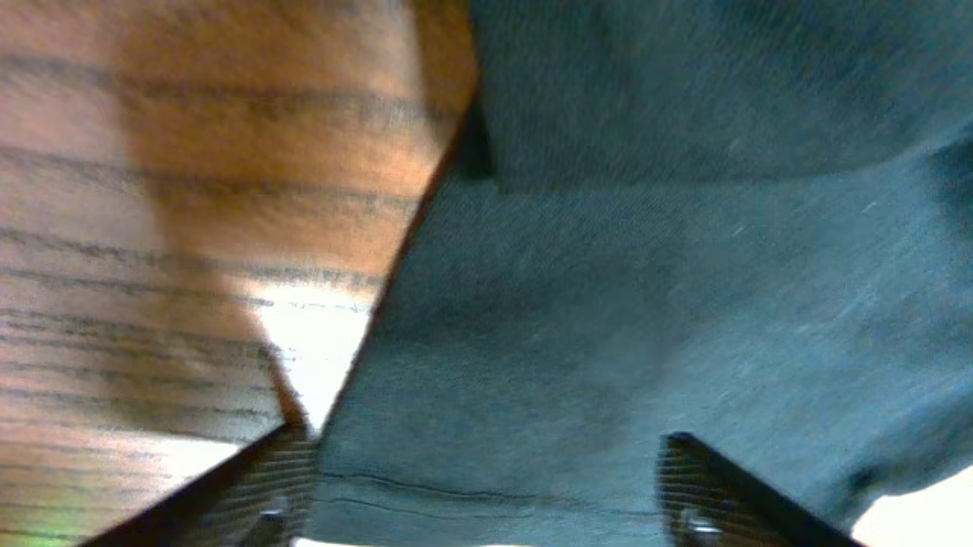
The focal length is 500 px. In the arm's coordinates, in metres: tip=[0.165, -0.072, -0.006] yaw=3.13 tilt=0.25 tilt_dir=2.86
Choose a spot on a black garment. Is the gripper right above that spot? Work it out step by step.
Black garment: pixel (735, 309)
Where the gripper would land: (474, 417)
Gap right in the image ≈ 0.054 m
Gap up in the image ≈ 0.021 m
Image right, in the arm's axes = (cos(yaw), sin(yaw)) = (cos(3.13), sin(3.13)) = (-1.000, 0.012)
Image up, in the arm's axes = (-sin(yaw), cos(yaw)) = (-0.012, -1.000)
Move = gap right · image right + gap up · image up = 0.054 · (-1.000, 0.012) + 0.021 · (-0.012, -1.000) = (-0.054, -0.020) m
New position = tip + move = (0.165, -0.072) + (-0.054, -0.020) = (0.111, -0.092) m
Length of the move = √((-0.054)² + (-0.020)²) = 0.058 m
Lined up (within 0.02 m)? 0.058 ≥ 0.02, so no
